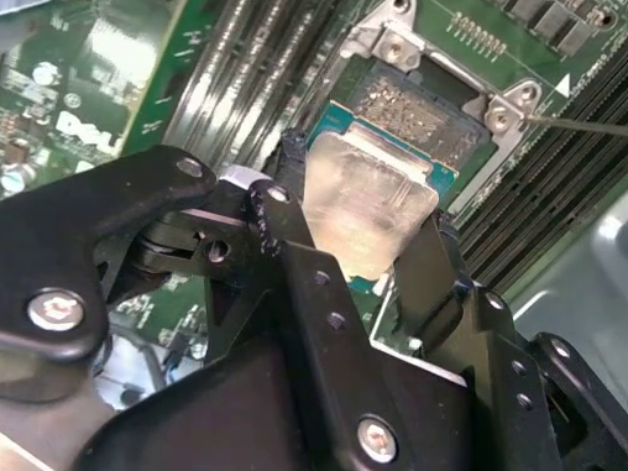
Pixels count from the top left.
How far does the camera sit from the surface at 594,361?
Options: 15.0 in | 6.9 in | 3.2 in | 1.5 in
6.9 in
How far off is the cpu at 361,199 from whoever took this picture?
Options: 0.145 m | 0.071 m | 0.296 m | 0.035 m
0.145 m
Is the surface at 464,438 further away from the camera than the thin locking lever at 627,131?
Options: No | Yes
No
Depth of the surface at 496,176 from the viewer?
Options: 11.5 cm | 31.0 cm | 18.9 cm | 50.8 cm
18.9 cm
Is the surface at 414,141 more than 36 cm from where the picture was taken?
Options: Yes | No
No
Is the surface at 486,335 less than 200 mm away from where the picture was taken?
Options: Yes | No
Yes
